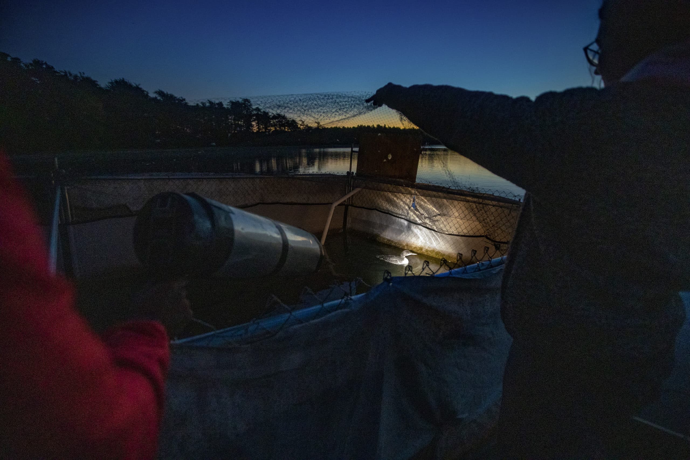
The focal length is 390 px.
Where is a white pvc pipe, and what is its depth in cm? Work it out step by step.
Pixel: (332, 214)
Edge pixels: (321, 243), (355, 188)
Apparent size = √((355 - 321)² + (243 - 188)²) = 65 px
Physical size ≈ 69.5 cm
Distance from the camera = focal length · physical size / apparent size = 390 · 69.5 / 65 = 417.0 cm
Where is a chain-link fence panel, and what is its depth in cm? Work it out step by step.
Pixel: (206, 186)
Edge pixels: (69, 196), (345, 184)
Apparent size = √((345 - 69)² + (196 - 184)²) = 276 px
Physical size ≈ 280.6 cm
Distance from the camera = focal length · physical size / apparent size = 390 · 280.6 / 276 = 396.5 cm
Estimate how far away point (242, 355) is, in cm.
143.3
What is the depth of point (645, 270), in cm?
122.5
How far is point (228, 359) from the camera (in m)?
1.419
